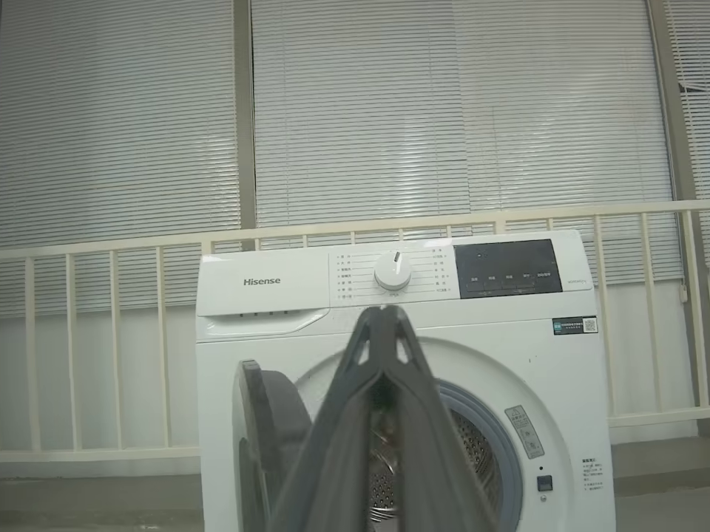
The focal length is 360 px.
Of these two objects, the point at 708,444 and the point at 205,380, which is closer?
the point at 205,380

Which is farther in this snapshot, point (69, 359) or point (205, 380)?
point (69, 359)

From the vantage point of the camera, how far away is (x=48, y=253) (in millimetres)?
1164

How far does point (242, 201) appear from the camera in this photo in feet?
4.091

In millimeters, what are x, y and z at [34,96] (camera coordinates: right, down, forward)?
(-1160, -615, 1304)

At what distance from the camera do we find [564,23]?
118.8cm

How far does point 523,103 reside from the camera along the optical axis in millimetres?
1198

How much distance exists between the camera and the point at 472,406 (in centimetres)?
51.3

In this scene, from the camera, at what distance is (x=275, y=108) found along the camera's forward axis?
1255 mm

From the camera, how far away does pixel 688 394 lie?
126.0cm

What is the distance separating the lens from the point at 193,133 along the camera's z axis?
4.138ft

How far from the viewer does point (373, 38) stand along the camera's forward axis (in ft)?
4.051

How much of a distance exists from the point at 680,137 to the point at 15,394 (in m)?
2.478

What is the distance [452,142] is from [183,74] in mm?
973

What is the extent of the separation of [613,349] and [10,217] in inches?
87.55

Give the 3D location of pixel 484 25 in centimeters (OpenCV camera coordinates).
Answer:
(45.9, -85.4, 120.7)

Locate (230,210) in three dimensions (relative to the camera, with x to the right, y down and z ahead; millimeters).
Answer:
(-419, -185, 1247)

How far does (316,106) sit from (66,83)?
36.02 inches

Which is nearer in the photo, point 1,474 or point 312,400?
point 312,400

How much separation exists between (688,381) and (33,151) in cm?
256.7

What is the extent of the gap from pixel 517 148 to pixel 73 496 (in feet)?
6.343
